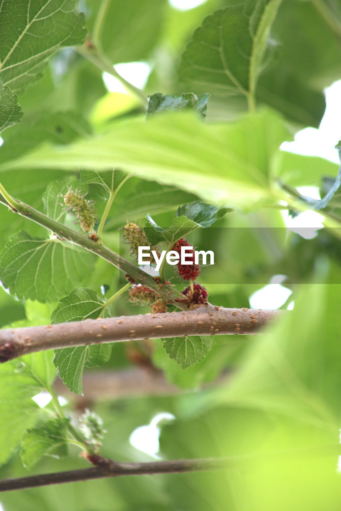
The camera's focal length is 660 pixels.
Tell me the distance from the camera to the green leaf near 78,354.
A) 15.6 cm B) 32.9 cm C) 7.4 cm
B)
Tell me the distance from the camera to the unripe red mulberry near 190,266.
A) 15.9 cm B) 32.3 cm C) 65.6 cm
B)
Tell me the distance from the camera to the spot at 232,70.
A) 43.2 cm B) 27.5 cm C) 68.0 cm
A)
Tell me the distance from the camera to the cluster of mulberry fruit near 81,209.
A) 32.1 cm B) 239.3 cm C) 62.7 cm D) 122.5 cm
A)
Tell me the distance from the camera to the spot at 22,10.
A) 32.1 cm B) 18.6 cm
A)
